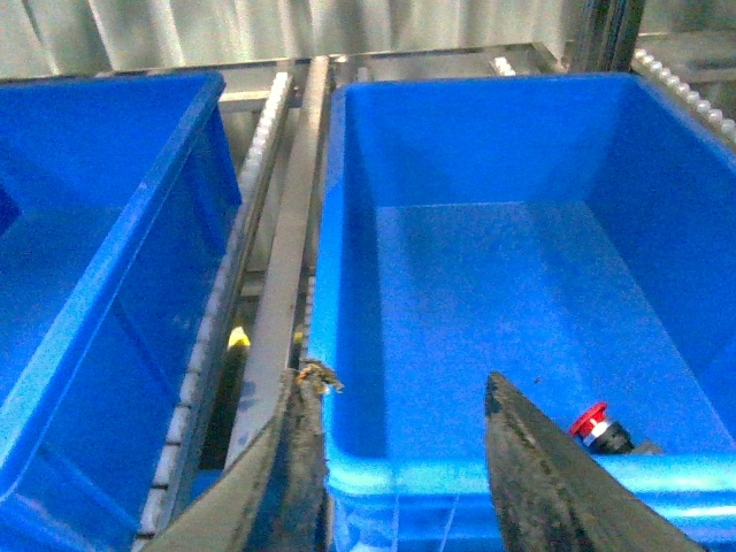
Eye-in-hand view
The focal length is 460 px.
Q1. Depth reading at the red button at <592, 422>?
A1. 359 millimeters

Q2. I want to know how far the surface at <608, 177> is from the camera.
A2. 551 millimeters

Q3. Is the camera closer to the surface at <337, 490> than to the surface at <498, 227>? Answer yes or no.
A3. Yes

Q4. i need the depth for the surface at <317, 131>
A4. 776 millimeters

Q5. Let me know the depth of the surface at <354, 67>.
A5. 1033 millimeters

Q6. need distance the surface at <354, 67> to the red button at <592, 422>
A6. 924 millimeters

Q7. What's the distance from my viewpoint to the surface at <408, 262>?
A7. 542 millimeters

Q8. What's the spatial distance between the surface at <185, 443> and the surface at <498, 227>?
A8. 426 millimeters

